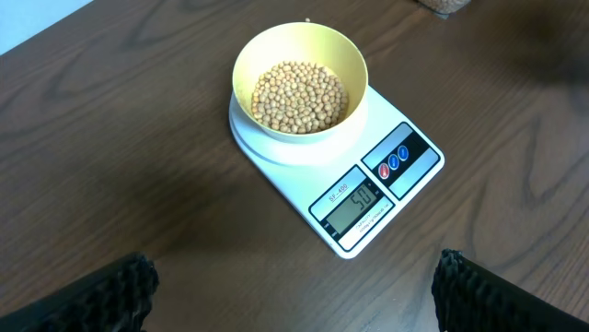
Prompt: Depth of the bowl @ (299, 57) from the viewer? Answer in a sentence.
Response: It's about 31.1 centimeters away.

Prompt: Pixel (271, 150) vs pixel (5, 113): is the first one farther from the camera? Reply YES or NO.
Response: NO.

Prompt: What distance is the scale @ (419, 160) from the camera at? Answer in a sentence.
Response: The camera is 30.3 centimeters from the scale @ (419, 160).

